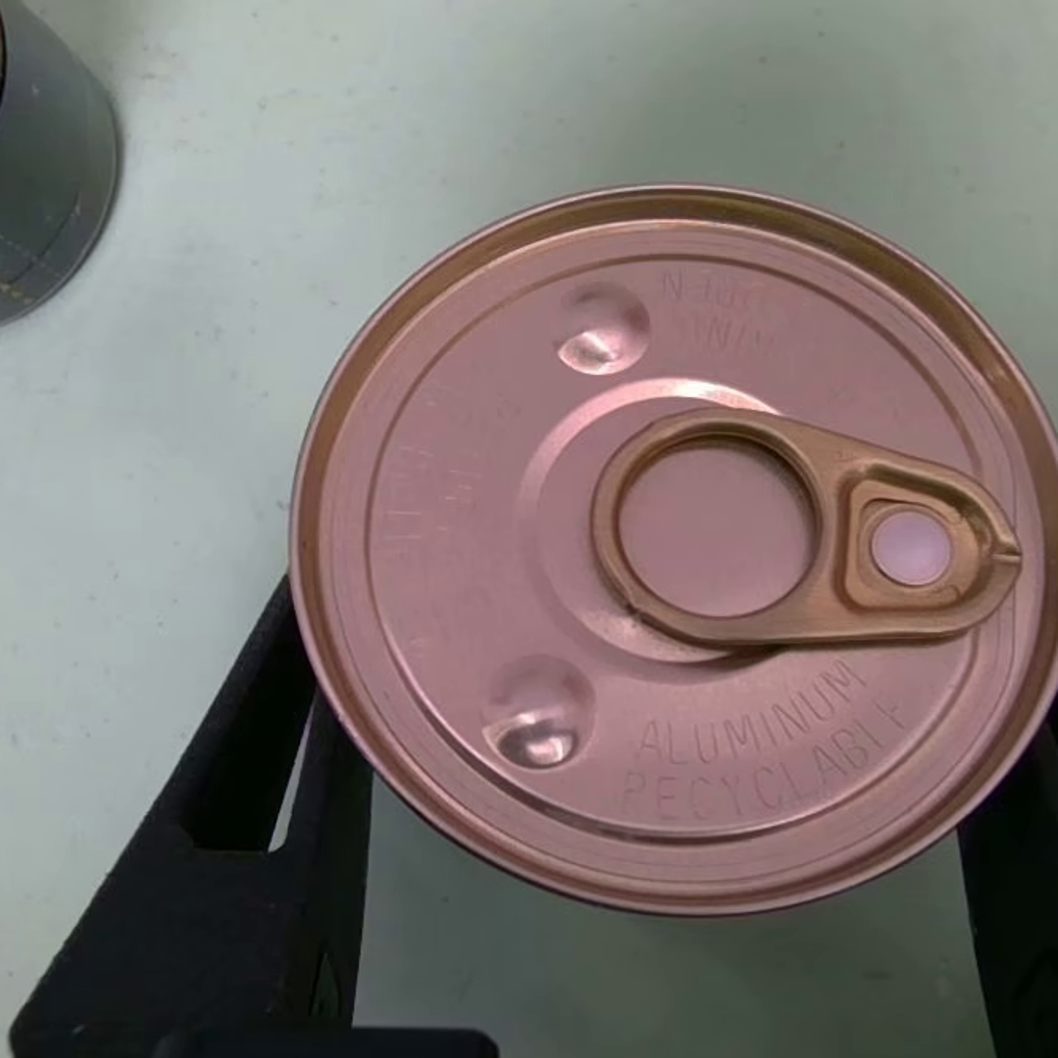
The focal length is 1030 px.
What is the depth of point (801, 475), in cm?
8.4
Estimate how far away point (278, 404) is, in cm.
12.7
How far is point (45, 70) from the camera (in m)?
0.125
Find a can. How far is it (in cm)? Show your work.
Location: (685, 521)
Edge pixels: (684, 186), (684, 914)
Size in pixels = 914 − 186 = 728 px
Physical size ≈ 6.1 cm
Depth = focal length × physical size ÷ size in pixels = 1030 × 6.1 ÷ 728 = 8.6 cm
